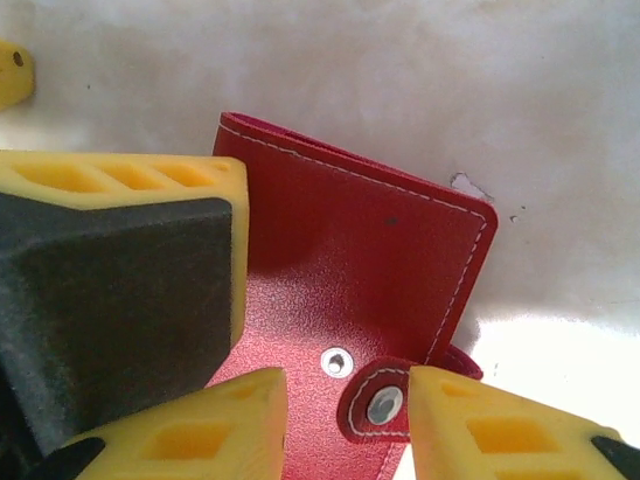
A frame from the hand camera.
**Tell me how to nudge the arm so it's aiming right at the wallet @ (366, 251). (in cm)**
right: 0.5 centimeters and up: 1.5 centimeters

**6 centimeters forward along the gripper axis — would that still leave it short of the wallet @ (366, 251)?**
no

